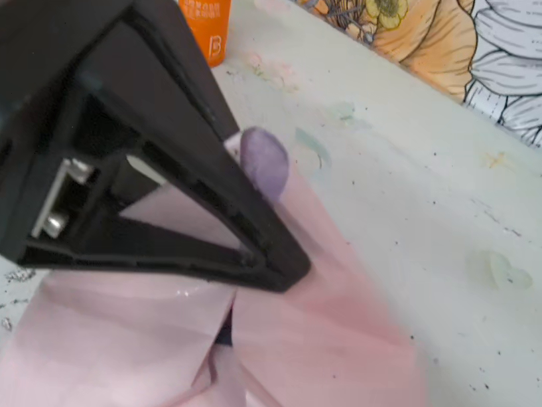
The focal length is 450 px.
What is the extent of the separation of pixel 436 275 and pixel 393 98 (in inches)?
8.54

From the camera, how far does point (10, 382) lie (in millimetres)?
114

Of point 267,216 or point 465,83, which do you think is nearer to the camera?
point 267,216

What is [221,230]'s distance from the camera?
0.427 ft

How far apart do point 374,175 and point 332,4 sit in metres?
0.312

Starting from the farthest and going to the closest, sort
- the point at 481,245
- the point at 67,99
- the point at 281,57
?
the point at 281,57, the point at 481,245, the point at 67,99

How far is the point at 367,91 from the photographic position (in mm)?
502

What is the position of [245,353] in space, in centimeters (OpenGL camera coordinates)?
(-0.8, -4.2, -13.0)

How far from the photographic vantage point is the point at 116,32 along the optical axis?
0.093m

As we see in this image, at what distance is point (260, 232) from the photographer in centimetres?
11.7

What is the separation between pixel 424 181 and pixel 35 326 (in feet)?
1.204

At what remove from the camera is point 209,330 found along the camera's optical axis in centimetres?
13.2

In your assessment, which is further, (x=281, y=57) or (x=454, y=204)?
(x=281, y=57)

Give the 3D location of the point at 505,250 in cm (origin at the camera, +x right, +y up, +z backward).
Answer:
(18.9, -3.7, -38.6)

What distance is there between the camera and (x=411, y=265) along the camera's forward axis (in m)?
0.355

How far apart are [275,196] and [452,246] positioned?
29.4 centimetres

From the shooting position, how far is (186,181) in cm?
10.4
